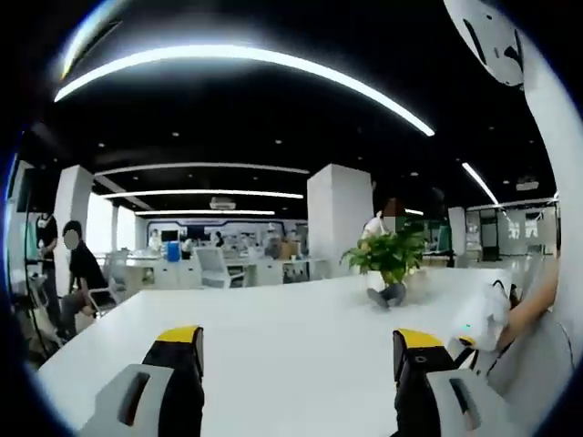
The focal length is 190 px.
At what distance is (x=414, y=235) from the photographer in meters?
0.747

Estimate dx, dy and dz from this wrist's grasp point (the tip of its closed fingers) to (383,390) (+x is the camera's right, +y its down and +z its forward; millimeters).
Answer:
(147, 221, 107)

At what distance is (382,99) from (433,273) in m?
1.701

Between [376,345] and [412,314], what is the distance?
24.8 cm

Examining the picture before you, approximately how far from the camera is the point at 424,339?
82 millimetres

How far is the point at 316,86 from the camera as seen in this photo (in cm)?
161.3

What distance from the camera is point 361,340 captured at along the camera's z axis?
434 millimetres

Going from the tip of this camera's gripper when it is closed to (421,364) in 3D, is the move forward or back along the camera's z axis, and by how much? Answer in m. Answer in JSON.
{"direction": "back", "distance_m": 0.064}

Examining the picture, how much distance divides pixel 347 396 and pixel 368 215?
3.522 meters

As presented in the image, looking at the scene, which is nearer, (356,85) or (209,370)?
(209,370)

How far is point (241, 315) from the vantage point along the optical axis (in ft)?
2.128

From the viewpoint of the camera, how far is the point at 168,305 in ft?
2.150

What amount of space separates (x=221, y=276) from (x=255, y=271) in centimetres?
80.9

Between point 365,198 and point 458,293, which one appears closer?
point 458,293

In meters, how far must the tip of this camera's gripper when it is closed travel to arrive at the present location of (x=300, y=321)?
0.530

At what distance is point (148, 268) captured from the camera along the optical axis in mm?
2116

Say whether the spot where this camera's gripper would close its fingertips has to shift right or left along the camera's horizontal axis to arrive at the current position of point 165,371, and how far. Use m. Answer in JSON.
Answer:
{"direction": "left", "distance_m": 0.053}

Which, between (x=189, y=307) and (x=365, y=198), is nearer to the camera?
(x=189, y=307)

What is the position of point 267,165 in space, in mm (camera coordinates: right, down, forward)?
(-637, -1313, 3428)

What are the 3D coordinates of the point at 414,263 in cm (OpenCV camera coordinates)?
(47.4, 12.0, 69.6)

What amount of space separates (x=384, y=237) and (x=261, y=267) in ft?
7.460

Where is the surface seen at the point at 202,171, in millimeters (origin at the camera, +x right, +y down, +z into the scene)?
(-2076, -1334, 3524)

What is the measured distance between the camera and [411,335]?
0.089 metres

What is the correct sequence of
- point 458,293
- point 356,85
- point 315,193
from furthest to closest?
point 315,193, point 356,85, point 458,293

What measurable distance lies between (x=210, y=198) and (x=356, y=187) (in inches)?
143.17

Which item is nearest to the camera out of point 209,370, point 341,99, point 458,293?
point 209,370

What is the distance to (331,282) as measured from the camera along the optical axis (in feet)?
3.942
